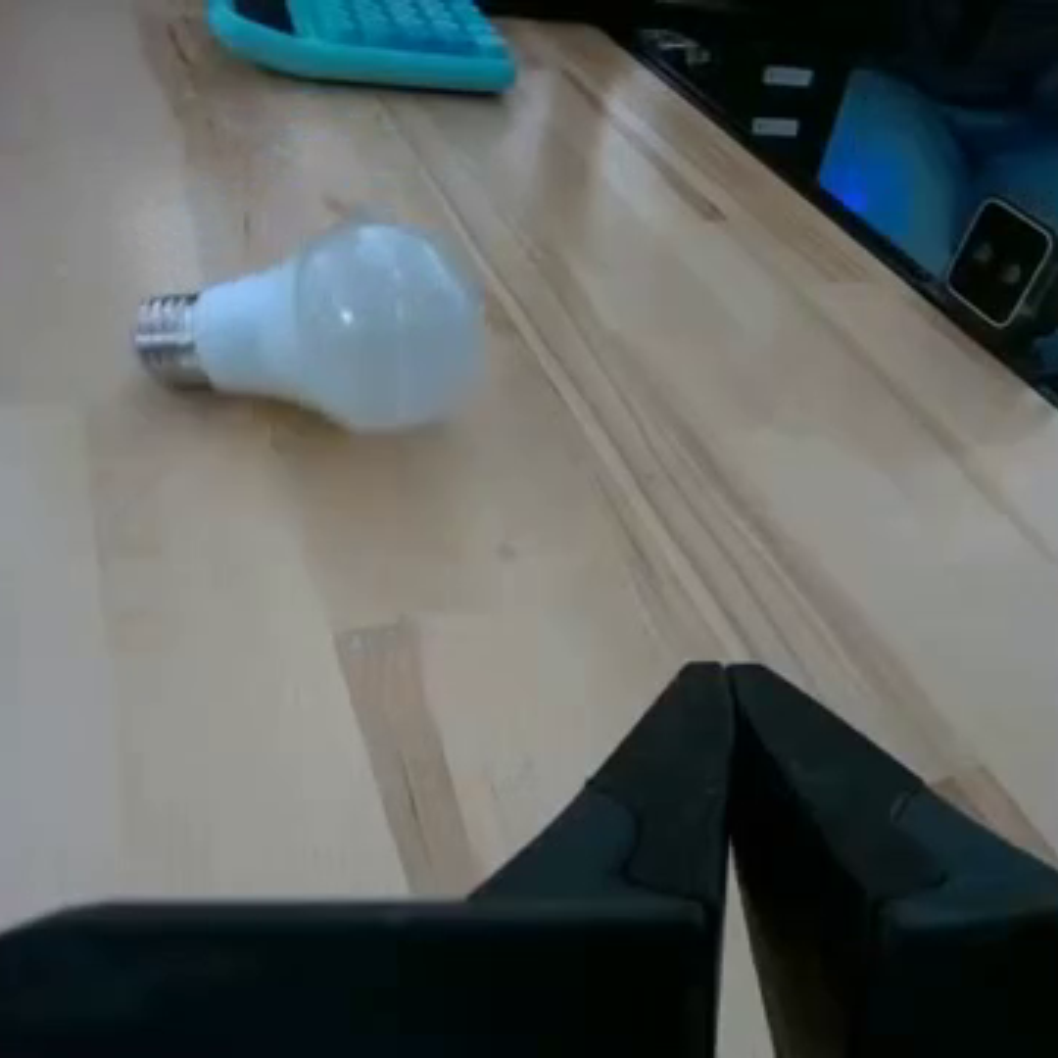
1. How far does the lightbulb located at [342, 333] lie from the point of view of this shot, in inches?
Approximately 9.8 in
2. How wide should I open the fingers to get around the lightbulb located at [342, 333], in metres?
Approximately 0.047 m
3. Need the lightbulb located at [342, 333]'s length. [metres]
Approximately 0.076 m
